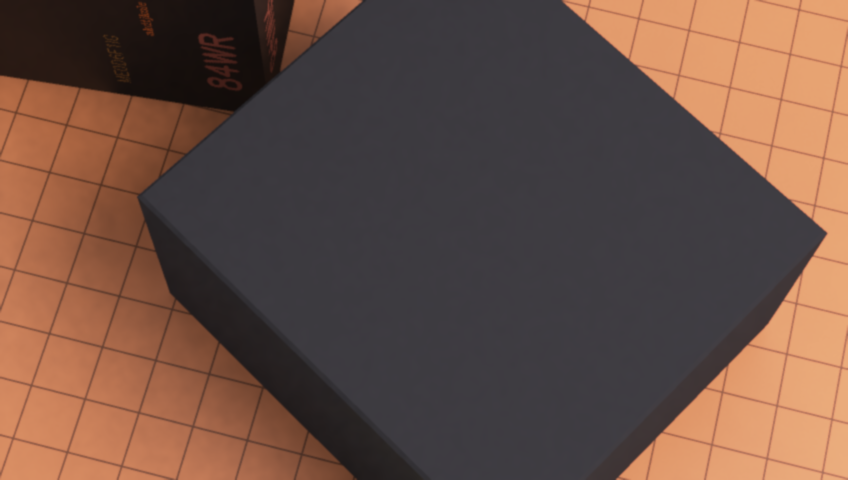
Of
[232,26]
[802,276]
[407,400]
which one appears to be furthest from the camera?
[802,276]

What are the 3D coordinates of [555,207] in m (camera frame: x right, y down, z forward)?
(0.025, -0.006, 0.339)

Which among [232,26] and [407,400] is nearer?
[407,400]

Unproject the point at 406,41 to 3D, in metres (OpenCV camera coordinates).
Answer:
(-0.003, -0.039, 0.351)

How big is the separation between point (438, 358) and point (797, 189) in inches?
4.64

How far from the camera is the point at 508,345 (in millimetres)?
329

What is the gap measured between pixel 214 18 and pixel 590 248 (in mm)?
93

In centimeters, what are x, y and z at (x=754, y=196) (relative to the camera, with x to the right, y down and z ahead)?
(6.4, -0.8, 34.1)

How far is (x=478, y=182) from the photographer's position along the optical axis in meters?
0.341

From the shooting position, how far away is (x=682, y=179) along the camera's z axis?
342 mm

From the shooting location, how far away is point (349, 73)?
1.143 ft

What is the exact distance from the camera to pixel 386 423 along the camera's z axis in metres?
0.323

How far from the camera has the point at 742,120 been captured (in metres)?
0.411

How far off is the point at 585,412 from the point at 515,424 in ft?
0.043

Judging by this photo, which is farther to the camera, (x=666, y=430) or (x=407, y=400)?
(x=666, y=430)

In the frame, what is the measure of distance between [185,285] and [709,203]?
10.9 centimetres

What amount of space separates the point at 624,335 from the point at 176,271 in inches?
3.76

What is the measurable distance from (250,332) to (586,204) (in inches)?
2.78

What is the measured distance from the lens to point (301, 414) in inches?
14.66

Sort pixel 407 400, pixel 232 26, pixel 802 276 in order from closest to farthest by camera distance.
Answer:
1. pixel 407 400
2. pixel 232 26
3. pixel 802 276

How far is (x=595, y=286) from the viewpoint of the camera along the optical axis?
0.334 m

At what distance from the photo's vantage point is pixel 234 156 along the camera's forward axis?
13.44 inches
